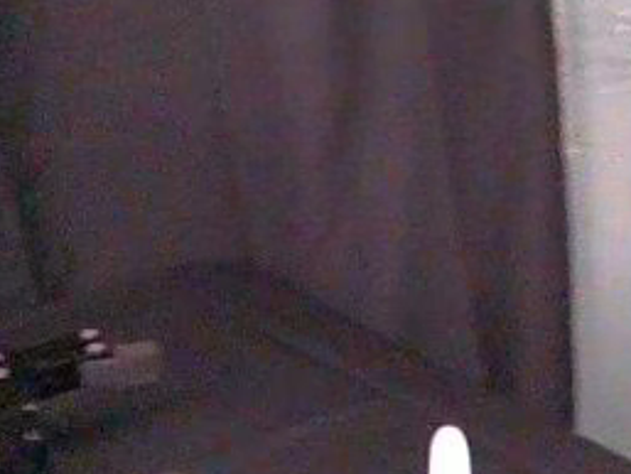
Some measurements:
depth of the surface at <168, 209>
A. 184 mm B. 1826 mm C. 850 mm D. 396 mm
C. 850 mm
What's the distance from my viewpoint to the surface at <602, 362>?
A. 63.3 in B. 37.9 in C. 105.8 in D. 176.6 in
B. 37.9 in
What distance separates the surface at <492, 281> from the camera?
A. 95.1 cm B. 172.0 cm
A. 95.1 cm
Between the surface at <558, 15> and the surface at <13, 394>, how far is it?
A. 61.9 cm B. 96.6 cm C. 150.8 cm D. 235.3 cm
A. 61.9 cm
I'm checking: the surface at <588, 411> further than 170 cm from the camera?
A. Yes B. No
B. No
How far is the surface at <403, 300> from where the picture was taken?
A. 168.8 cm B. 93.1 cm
B. 93.1 cm
